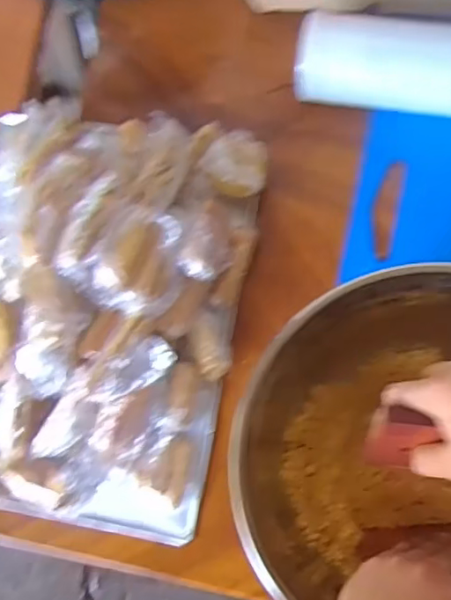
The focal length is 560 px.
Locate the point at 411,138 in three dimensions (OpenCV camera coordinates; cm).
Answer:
(21.1, -17.7, 64.3)

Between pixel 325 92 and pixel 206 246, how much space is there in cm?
22.3

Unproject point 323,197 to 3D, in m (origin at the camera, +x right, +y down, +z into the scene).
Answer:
(0.111, -0.110, 0.638)

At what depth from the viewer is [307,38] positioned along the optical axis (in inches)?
23.80

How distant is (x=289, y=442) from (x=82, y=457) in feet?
0.705

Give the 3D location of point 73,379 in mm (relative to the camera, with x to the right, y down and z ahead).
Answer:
(-148, 82, 558)

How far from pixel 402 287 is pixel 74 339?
31.4cm

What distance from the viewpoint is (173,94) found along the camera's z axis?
0.751 meters

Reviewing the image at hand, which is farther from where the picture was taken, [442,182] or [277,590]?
[442,182]

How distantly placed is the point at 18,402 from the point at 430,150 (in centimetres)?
51.6

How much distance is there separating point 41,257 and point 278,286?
24.1cm

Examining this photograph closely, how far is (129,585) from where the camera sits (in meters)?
1.285

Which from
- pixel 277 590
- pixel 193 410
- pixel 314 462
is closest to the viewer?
pixel 277 590

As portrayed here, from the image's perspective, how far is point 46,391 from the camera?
0.557 metres

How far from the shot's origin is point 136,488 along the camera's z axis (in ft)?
1.892

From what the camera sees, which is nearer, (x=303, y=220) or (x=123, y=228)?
(x=123, y=228)

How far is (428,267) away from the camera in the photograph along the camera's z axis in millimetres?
439

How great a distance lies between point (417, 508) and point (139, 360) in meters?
0.295

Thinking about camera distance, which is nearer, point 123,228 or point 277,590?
point 277,590

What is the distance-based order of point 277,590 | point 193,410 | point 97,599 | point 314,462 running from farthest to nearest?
point 97,599 > point 193,410 > point 314,462 > point 277,590

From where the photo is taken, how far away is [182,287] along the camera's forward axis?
568mm

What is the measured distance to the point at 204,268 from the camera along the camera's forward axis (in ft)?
1.846

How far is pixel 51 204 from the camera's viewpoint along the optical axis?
21.79 inches
